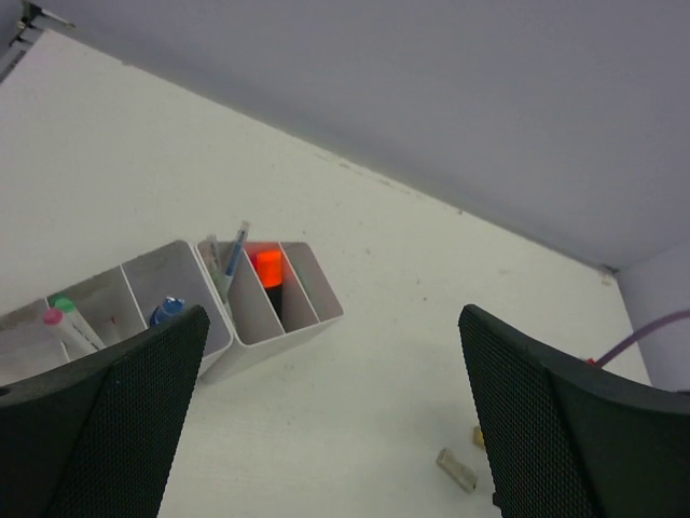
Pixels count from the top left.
Relative to the camera, the surface at column 498, row 188 sits at a depth of 75.9 centimeters.
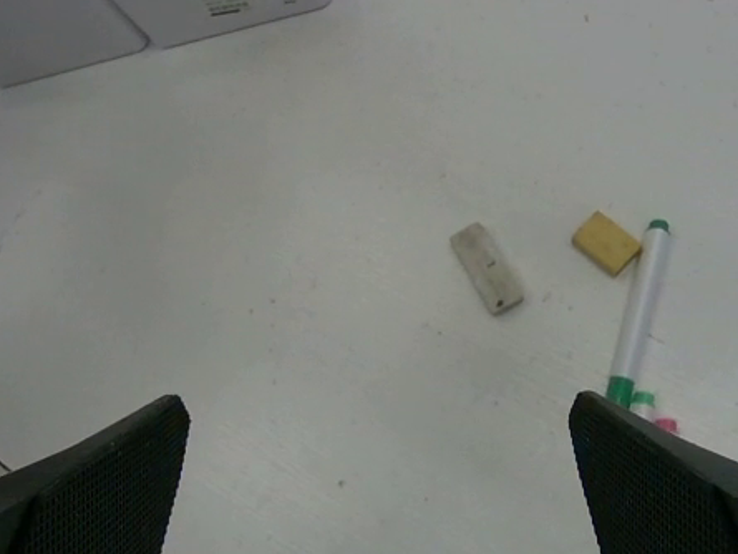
Relative to the camera, the surface at column 568, row 269 sits at a depth of 37.6 centimeters.
